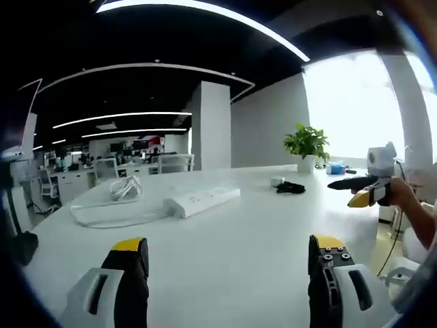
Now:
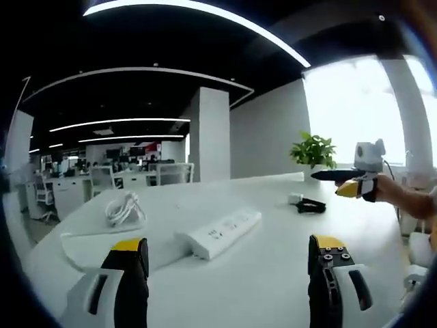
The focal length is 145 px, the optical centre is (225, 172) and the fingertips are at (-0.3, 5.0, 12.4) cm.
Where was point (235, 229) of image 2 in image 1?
[211, 198]
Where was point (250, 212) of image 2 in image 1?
[229, 188]
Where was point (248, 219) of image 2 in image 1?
[226, 192]
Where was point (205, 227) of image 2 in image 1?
[187, 195]
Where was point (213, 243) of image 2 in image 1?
[190, 205]
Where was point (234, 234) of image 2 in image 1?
[210, 202]
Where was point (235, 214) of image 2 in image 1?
[216, 188]
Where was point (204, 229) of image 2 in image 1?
[185, 196]
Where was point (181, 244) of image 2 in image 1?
[167, 210]
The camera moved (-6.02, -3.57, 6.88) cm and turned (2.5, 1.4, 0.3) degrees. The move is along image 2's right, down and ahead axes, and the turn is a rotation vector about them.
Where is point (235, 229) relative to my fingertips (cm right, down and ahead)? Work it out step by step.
In image 1: (211, 198)
Lens distortion: small
Without the rotation = (211, 198) rotated by (-2.5, -1.4, -0.3) degrees = (207, 205)
Parallax in x = 207 - 235 = -28 px
Pixels from centre = 207 - 225 = -18 px
Depth = (focal length * move right - pixels from centre * move ahead) / parallax = (145 * (-6.02) - (-18) * 6.88) / (-28) = (-872.9 - (-123.84)) / (-28) = -749.06 / (-28) = 26.8 cm
Right of the camera ≈ 2.0 cm
Down from the camera ≈ 11.3 cm
From the fingertips = (right, down, depth) - fingertips = (2.0, 11.3, 26.8) - (-0.3, 5.0, 12.4) = (2.3, 6.3, 14.4) cm
Between the fingers? no
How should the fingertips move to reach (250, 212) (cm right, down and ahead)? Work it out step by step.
In image 1: (229, 188)
Lens distortion: too large to triangulate
Depth by eye ≈ 33.6 cm
Right of the camera ≈ 6.2 cm
Down from the camera ≈ 9.8 cm
From the fingertips = (right, down, depth) - fingertips = (6.2, 9.8, 33.6) - (-0.3, 5.0, 12.4) = (6.5, 4.8, 21.2) cm
Between the fingers? no
